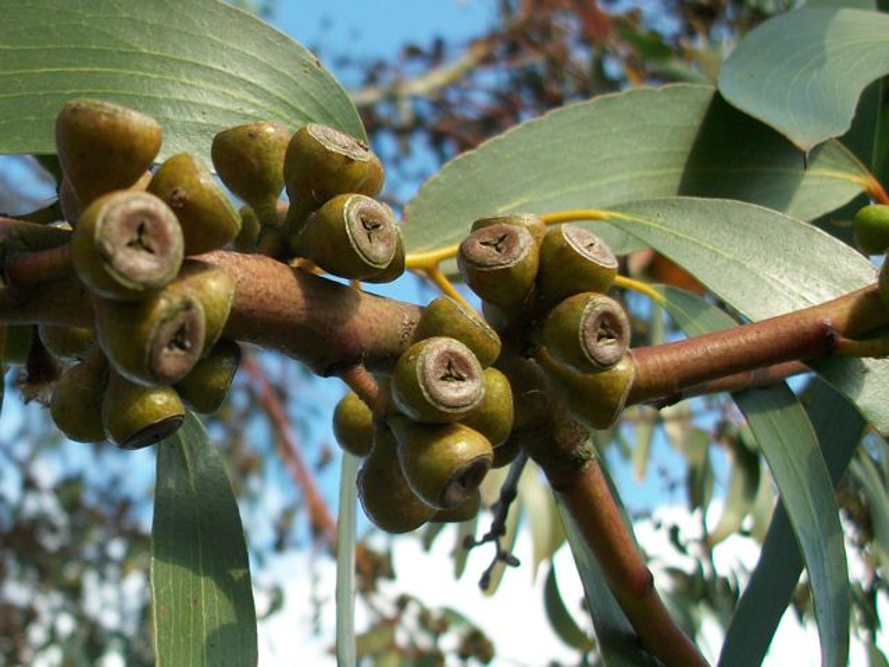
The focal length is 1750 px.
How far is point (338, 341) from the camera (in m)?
0.19
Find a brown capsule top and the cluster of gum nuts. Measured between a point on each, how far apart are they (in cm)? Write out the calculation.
Brown capsule top: at (127, 245), depth ≈ 16.5 cm
Cluster of gum nuts: at (170, 245), depth ≈ 16.8 cm
Offset in the image plane ≈ 0.4 cm
Depth offset = 16.8 - 16.5 = 0.3 cm
Straight-line distance = √(offset in the image plane² + depth offset²) = √(0.4² + 0.3²) = 0.5 cm
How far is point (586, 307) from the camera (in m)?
0.19
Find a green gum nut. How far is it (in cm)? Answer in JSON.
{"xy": [152, 335], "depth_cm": 16.9}
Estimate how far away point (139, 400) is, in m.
0.18
